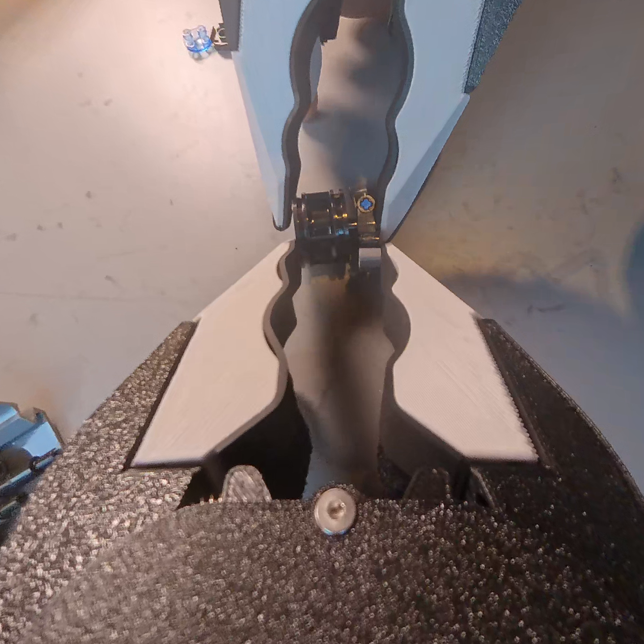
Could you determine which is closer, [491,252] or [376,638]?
[376,638]

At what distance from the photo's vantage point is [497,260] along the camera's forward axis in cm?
15.0

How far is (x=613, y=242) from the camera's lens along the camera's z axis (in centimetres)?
14.4

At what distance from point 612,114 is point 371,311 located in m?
0.149

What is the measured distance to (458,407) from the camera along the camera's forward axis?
7.2 cm

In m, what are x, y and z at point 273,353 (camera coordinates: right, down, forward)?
(-0.011, 0.007, 0.086)

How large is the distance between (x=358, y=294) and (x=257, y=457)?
9.6cm

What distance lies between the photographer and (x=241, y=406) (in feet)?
0.247

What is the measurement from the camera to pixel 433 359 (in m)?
0.083

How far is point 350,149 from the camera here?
0.547 ft

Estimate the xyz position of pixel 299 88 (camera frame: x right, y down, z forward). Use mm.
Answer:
(-7, -81, 117)

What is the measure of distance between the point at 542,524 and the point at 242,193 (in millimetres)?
164

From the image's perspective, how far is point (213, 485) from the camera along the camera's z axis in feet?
0.224

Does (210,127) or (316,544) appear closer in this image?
(316,544)

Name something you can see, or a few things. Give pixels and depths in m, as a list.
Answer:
- blue pin [366, 204]: 0.139 m
- small black brick assembly [326, 225]: 0.134 m

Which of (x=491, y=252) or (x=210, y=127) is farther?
(x=210, y=127)

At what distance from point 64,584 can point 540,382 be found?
0.087m

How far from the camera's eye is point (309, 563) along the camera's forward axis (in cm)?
5.1
